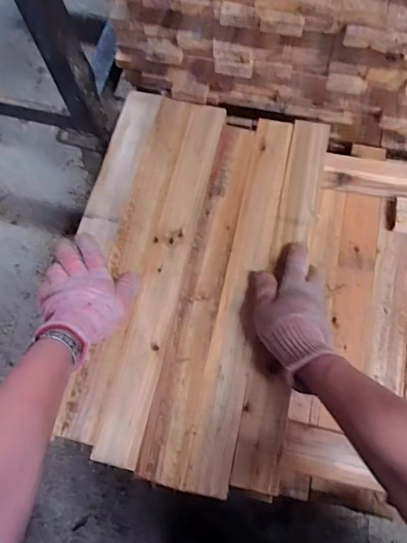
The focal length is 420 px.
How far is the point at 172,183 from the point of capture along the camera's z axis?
0.591 m

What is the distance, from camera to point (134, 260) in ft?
1.800

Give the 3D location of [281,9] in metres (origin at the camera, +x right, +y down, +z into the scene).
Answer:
(0.094, -0.318, 0.504)

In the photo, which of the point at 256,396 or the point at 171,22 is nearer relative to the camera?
the point at 256,396

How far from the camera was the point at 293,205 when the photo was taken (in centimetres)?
57.5

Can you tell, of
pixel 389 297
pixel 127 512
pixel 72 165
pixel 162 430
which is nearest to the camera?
pixel 162 430

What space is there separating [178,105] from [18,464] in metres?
0.527

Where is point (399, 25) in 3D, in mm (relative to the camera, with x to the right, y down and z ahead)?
(230, -289, 487)

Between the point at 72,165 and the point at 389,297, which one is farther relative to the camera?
the point at 72,165

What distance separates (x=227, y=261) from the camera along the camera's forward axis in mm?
548

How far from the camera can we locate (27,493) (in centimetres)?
32.3

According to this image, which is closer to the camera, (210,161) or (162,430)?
(162,430)

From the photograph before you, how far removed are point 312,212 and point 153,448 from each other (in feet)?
1.189

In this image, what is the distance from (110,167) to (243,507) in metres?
0.558

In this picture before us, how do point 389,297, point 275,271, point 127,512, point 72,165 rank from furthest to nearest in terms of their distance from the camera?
point 72,165
point 127,512
point 389,297
point 275,271

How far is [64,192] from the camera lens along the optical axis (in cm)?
87.2

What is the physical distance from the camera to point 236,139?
620mm

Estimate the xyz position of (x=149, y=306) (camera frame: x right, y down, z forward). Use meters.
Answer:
(-0.068, 0.044, 0.525)

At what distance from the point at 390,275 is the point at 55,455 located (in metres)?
0.603

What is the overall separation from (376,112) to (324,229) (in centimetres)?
19.2

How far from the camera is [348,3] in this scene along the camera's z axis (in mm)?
489

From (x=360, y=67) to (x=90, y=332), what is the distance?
484mm

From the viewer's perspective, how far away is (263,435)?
468 mm
